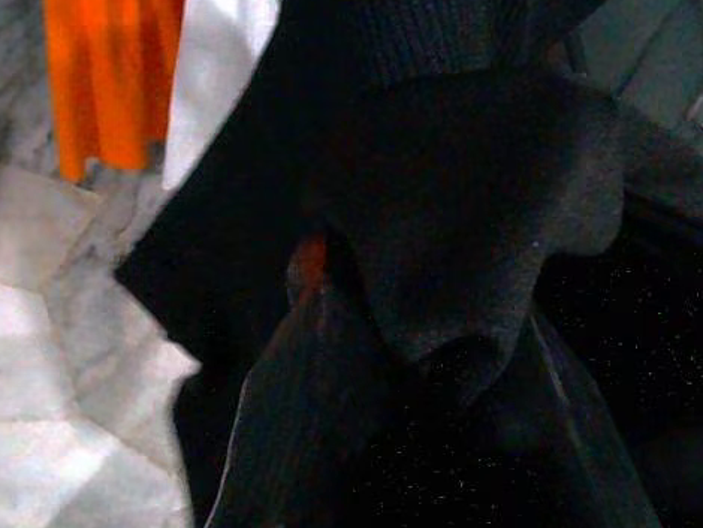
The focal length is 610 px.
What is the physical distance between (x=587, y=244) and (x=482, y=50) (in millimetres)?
32

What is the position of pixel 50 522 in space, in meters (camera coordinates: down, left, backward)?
(0.317, 0.370, -0.747)

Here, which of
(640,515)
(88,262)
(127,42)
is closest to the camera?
(640,515)

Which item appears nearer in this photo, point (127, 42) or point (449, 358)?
point (449, 358)

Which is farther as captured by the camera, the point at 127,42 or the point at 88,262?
the point at 88,262

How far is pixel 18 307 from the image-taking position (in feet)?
2.856

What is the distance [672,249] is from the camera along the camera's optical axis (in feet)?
0.254

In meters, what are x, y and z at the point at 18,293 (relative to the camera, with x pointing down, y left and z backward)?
(0.043, 0.489, -0.879)

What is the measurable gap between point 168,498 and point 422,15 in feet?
2.658

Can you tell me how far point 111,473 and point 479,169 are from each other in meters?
0.836

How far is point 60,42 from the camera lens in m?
0.651

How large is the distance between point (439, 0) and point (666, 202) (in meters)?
0.039

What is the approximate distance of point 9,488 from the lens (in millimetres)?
759

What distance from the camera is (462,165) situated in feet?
0.207

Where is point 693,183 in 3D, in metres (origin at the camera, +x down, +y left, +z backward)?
(-0.011, -0.047, -0.081)

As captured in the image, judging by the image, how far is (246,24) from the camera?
645 millimetres

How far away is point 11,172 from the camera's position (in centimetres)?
97.8

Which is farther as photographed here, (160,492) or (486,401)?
(160,492)

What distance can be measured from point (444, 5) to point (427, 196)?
3.0 centimetres

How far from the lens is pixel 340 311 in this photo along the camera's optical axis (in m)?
0.061

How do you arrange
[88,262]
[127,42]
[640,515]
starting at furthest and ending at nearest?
[88,262] → [127,42] → [640,515]

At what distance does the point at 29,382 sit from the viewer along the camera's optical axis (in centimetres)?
82.4

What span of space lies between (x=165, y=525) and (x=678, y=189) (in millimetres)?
809
